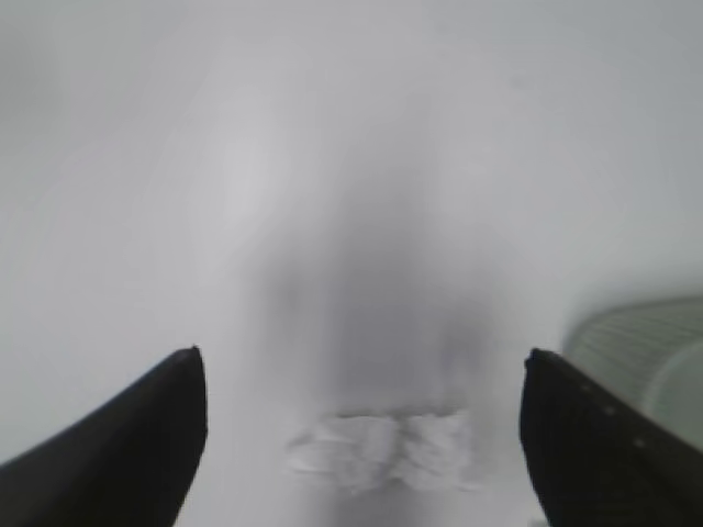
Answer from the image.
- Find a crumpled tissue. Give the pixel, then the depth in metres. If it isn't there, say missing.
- <379, 448>, 0.282 m
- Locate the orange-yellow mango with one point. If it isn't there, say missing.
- missing
